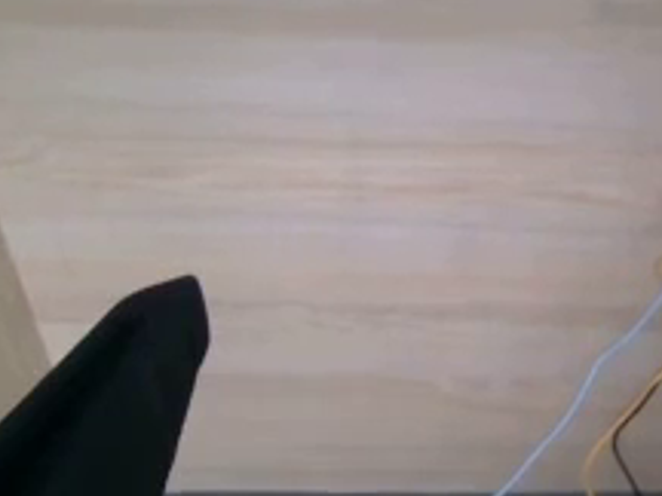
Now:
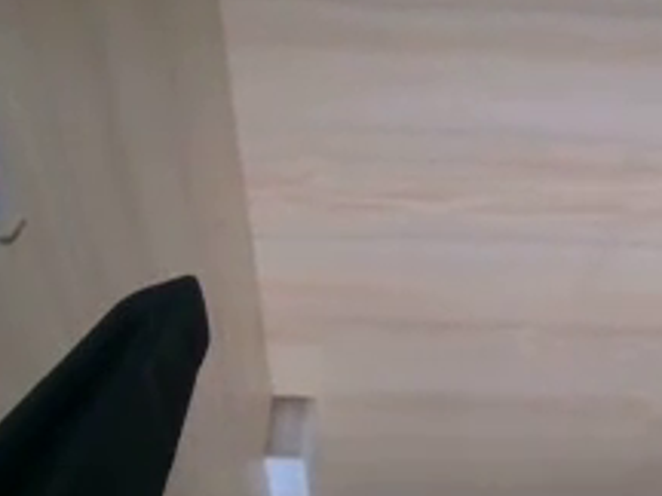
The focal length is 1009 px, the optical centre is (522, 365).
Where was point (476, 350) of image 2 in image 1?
[247, 327]
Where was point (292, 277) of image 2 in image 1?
[45, 251]
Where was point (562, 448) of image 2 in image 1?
[358, 427]
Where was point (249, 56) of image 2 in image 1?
out of view
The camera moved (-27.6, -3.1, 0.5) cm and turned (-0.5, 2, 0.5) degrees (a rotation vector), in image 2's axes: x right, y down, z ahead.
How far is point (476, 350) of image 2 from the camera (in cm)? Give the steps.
Match in image 1: (247, 327)
Lens distortion: small
Corrected for the turn = (247, 327) rotated by (0.5, -2, -0.5) degrees = (208, 320)
Disparity in x = 208 - 476 = -268 px
Pixels from centre = 208 - 522 = -314 px
Depth = (focal length * move right - pixels from centre * move ahead) / disparity = (1009 * (-27.6) - (-314) * 0.5) / (-268) = (-27848.4 - (-157)) / (-268) = -27691.4 / (-268) = 103.3 cm
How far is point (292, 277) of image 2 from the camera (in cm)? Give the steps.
Match in image 1: (45, 251)
Lens distortion: small
Corrected for the turn = (45, 251) rotated by (0.5, -2, -0.5) degrees = (0, 244)
Disparity in x = 0 - 292 = -292 px
Pixels from centre = 0 - 522 = -522 px
Depth = (focal length * move right - pixels from centre * move ahead) / disparity = (1009 * (-27.6) - (-522) * 0.5) / (-292) = (-27848.4 - (-261)) / (-292) = -27587.4 / (-292) = 94.5 cm
